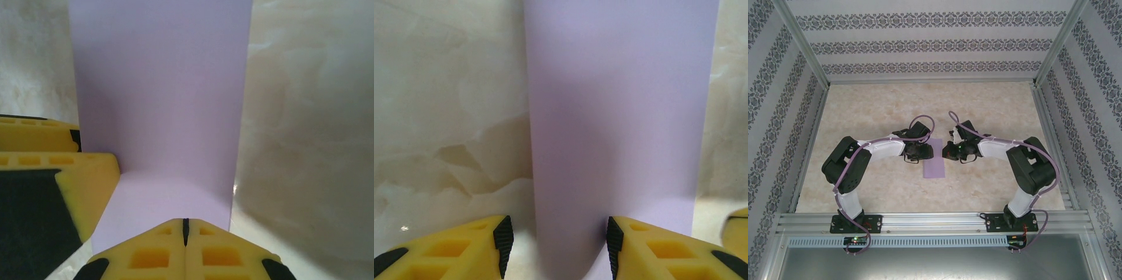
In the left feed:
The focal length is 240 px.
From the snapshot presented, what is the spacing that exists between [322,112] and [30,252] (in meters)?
0.114

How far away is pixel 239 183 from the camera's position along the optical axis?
0.099 m

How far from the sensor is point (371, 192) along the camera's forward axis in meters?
0.071

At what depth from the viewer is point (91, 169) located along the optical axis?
0.344ft

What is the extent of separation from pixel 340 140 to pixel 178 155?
0.219 feet

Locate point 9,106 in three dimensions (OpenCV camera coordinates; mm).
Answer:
(-199, -37, 268)

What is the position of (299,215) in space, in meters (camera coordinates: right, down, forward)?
(0.040, 0.027, 0.086)

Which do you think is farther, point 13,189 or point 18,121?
point 18,121

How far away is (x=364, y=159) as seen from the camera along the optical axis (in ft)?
0.232

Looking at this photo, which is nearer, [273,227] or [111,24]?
[273,227]

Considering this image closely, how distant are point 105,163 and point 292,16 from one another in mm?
96

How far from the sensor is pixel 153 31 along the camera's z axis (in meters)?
0.109

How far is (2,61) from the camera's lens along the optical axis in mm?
252

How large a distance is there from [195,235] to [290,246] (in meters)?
0.040

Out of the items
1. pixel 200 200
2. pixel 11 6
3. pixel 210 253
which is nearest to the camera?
pixel 210 253

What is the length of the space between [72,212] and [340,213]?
97 mm

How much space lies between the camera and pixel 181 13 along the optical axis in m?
0.099

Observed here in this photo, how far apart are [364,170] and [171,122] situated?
0.075 metres

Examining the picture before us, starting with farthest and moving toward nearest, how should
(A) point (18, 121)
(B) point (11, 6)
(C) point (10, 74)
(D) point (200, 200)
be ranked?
(C) point (10, 74), (B) point (11, 6), (A) point (18, 121), (D) point (200, 200)

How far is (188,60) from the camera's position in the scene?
102 mm

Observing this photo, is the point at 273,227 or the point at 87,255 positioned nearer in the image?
the point at 273,227

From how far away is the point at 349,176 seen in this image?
7.4cm

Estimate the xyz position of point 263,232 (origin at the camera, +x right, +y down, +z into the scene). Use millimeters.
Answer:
(31, 37, 97)
